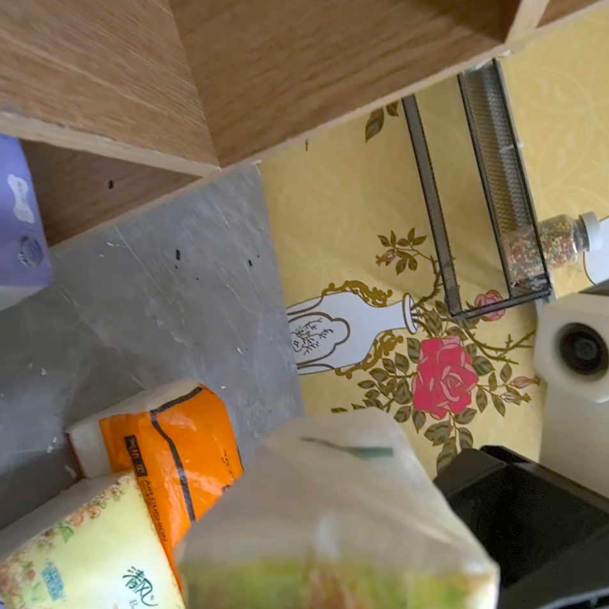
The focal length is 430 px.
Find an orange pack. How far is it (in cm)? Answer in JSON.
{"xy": [174, 442], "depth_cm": 29.1}
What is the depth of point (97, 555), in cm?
24.1
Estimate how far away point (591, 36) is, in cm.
65.5
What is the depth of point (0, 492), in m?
0.250
